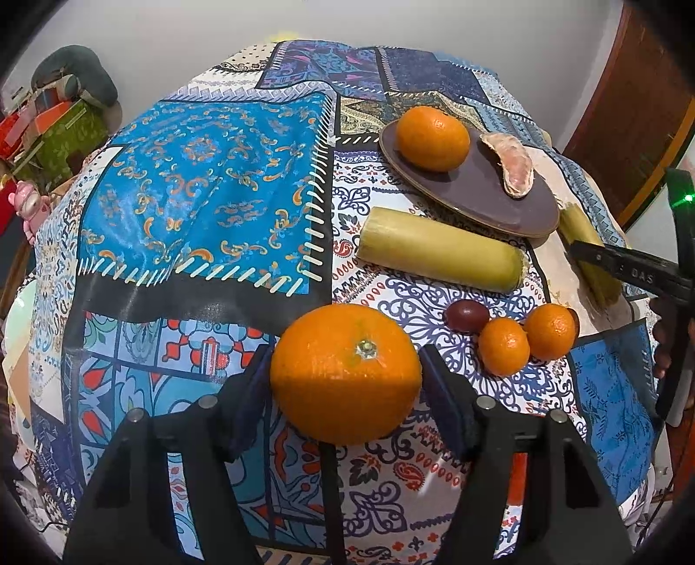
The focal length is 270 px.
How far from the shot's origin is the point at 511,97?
0.385 metres

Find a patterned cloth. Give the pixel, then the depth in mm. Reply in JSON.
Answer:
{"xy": [204, 196], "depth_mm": 172}

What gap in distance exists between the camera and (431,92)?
32.8cm

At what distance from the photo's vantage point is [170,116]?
0.212m

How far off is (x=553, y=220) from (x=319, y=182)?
212 millimetres

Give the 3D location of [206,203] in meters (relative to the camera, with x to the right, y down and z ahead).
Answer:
(-0.099, -0.053, 0.162)

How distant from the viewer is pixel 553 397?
0.122 meters

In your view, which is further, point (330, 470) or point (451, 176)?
point (451, 176)

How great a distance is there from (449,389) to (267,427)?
0.078 m

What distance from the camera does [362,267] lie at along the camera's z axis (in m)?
0.165

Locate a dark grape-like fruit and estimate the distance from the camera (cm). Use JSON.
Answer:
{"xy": [467, 314], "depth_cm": 14.0}

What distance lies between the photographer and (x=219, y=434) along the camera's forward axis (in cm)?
6.1

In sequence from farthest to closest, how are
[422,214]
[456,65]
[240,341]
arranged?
[456,65] → [422,214] → [240,341]

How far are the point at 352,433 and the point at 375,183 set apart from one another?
174mm

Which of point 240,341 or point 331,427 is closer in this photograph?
point 331,427

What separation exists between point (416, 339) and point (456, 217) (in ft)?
0.367

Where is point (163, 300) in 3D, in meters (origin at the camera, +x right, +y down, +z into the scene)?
(-0.108, 0.012, 0.129)

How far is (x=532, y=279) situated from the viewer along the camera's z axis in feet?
0.560

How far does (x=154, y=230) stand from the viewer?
0.161m
